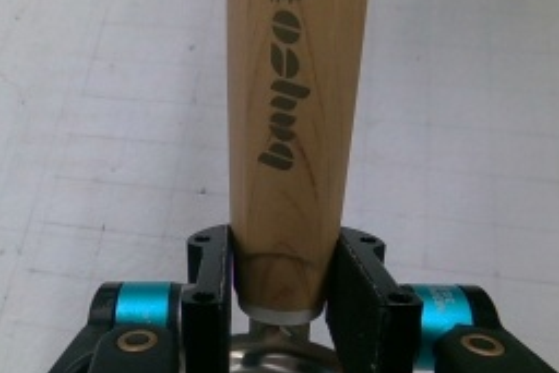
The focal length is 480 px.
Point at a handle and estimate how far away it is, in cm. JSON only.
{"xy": [295, 20], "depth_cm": 7.5}
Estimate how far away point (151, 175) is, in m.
0.187
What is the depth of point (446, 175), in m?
0.179
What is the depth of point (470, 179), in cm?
17.8
